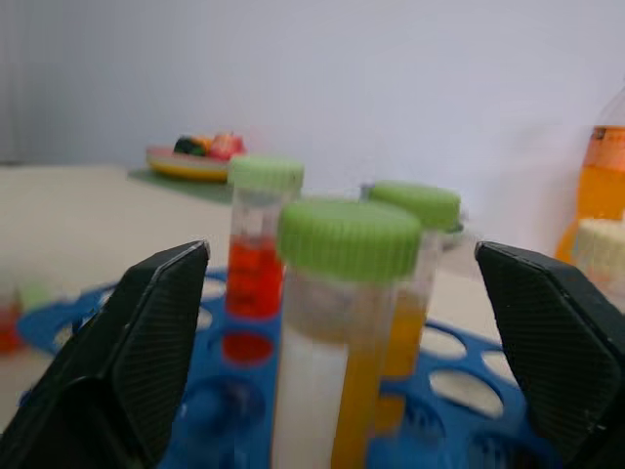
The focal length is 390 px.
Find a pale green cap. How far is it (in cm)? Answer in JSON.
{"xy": [344, 239], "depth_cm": 8.1}
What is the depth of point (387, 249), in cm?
8.1
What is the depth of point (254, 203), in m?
0.17
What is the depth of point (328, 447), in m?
0.10
